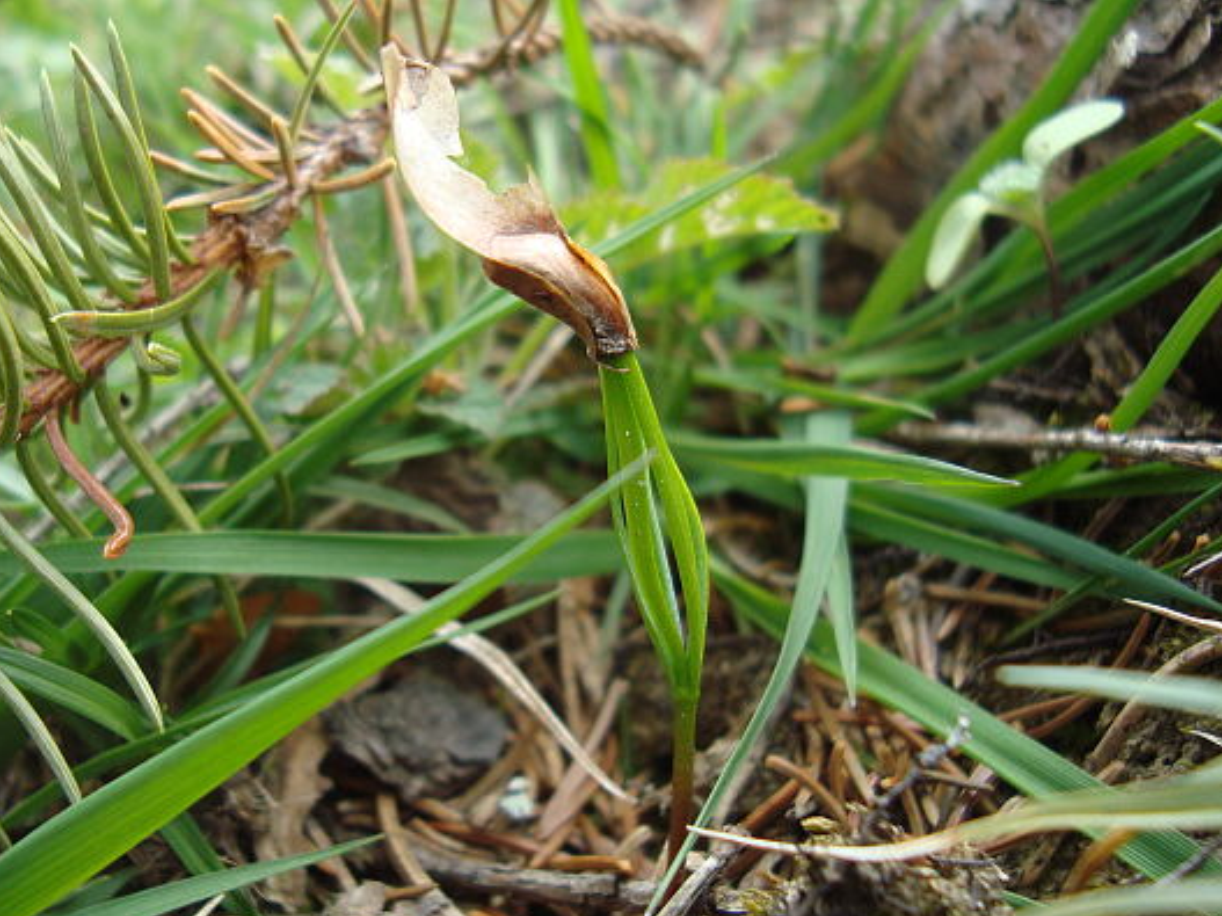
Measured point to point, the green sprout at column 1019, row 191 and the green grass blade at column 309, row 555 are 49 millimetres apart.
Relative to the camera, the green sprout at column 1019, row 191 sits at a depth of 94 millimetres.
